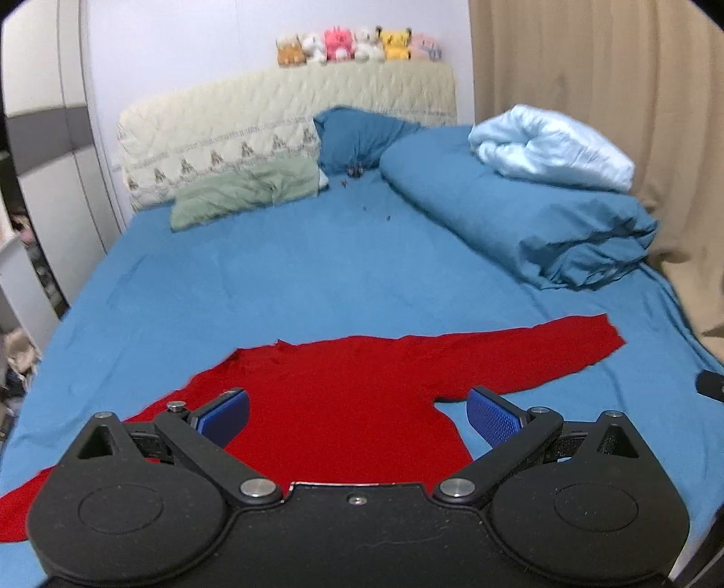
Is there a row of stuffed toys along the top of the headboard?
Yes, there is.

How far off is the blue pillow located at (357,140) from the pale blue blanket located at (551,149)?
966 mm.

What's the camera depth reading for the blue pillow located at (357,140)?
1360 mm.

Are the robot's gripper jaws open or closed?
The gripper jaws are open.

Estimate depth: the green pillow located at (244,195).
1163 mm.

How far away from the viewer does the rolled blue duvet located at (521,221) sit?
598 mm.

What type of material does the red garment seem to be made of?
Fabric

